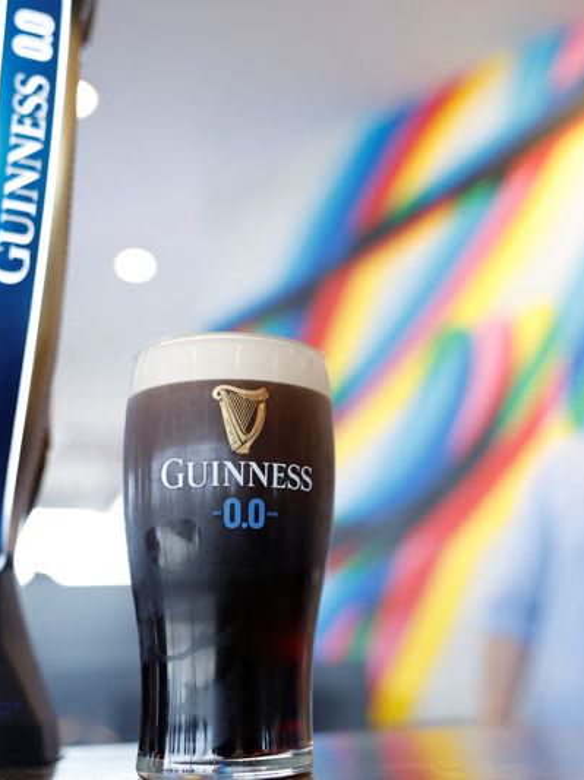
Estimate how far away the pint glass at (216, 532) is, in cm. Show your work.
Endpoints: (227, 334), (227, 779)
Actual size ~ 22.4 cm
Size in the image = 779 - 334 = 445 px
Focal length ~ 1030 px
Distance from the camera = focal length * actual size / size in the image = 1030 * 22.4 / 445 = 51.8 cm
